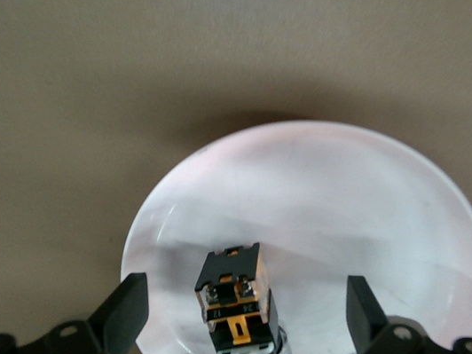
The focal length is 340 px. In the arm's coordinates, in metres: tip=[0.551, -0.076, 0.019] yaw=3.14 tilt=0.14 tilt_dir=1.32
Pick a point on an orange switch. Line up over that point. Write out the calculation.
Orange switch: pixel (240, 310)
Going straight down, the gripper lands at: (250, 284)
Offset right in the picture ≈ -0.004 m
Offset up in the picture ≈ -0.007 m
Picture right, in the arm's axes = (cos(yaw), sin(yaw)) = (cos(3.14), sin(3.14)) = (-1.000, 0.002)
Picture up, in the arm's axes = (-sin(yaw), cos(yaw)) = (-0.002, -1.000)
Move = offset right × picture right + offset up × picture up = -0.004 × (-1.000, 0.002) + (-0.007) × (-0.002, -1.000) = (0.004, 0.007) m
New position = tip + move = (0.551, -0.076) + (0.004, 0.007) = (0.555, -0.069) m
Length of the move = √(0.004² + 0.007²) = 0.008 m
Lined up already (within 0.02 m)? 0.008 < 0.02, so yes
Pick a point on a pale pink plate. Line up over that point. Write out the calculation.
Pale pink plate: pixel (342, 202)
Going straight down, the gripper lands at: (250, 284)
Offset right in the picture ≈ 0.046 m
Offset up in the picture ≈ 0.033 m
Picture right, in the arm's axes = (cos(yaw), sin(yaw)) = (cos(3.14), sin(3.14)) = (-1.000, 0.002)
Picture up, in the arm's axes = (-sin(yaw), cos(yaw)) = (-0.002, -1.000)
Move = offset right × picture right + offset up × picture up = 0.046 × (-1.000, 0.002) + 0.033 × (-0.002, -1.000) = (-0.046, -0.033) m
New position = tip + move = (0.551, -0.076) + (-0.046, -0.033) = (0.505, -0.109) m
Length of the move = √((-0.046)² + (-0.033)²) = 0.057 m
Lined up already (within 0.02 m)? 0.057 ≥ 0.02, so no
